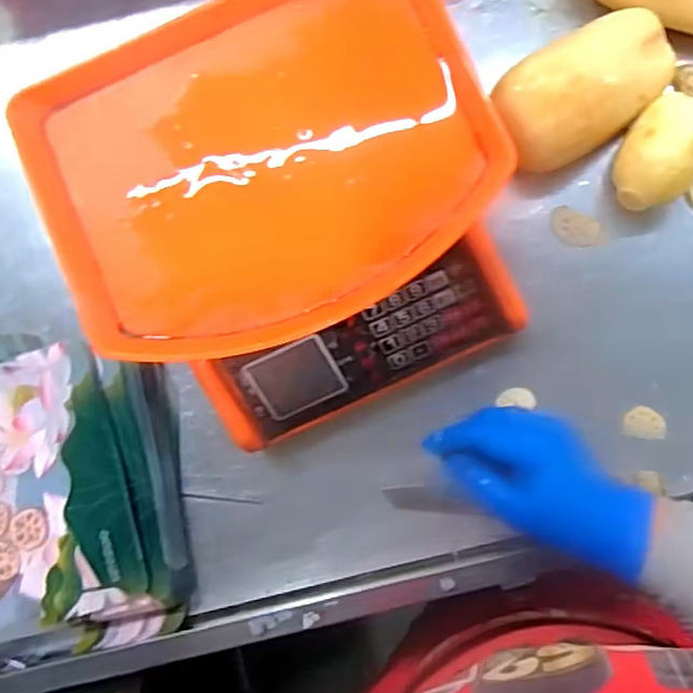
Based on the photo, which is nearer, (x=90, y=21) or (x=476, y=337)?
(x=476, y=337)

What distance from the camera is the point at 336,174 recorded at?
410mm

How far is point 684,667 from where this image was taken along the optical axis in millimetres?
243

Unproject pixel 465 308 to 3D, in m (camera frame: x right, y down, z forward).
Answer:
(0.088, -0.029, 0.463)

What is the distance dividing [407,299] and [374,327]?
0.031 metres

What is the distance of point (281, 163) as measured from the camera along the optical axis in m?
0.418

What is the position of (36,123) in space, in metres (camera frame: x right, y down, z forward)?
(-0.199, -0.147, 0.441)

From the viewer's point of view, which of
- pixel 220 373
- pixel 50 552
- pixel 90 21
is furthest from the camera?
pixel 90 21

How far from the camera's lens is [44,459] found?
1.764ft

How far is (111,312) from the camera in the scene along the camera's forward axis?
433 millimetres

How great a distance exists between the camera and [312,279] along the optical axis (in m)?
0.413

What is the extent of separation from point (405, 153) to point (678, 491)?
31.9cm

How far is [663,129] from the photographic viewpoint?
0.436m

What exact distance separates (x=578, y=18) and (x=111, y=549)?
55.3 cm

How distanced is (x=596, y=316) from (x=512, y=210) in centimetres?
10.7

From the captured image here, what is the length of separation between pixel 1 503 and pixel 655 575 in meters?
0.471

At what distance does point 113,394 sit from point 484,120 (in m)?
0.346

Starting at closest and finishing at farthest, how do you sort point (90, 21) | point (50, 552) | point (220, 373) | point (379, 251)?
point (379, 251) < point (220, 373) < point (50, 552) < point (90, 21)

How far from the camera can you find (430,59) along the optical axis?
397 millimetres

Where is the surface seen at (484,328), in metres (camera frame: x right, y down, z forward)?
(0.105, -0.014, 0.475)

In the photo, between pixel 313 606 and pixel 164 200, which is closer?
pixel 164 200

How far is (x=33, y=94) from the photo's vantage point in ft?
1.440

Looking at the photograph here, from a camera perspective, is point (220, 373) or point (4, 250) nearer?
point (220, 373)
